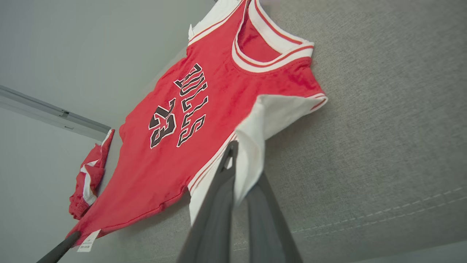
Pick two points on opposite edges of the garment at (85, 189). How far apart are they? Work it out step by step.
Real size ~ 21.7 cm
Endpoints: (76, 218), (101, 144)
Size in the image = sqrt((101 - 76)**2 + (218 - 144)**2) = 78 px
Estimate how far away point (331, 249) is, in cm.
14.5
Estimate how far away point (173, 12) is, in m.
0.67
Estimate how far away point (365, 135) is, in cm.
14.2
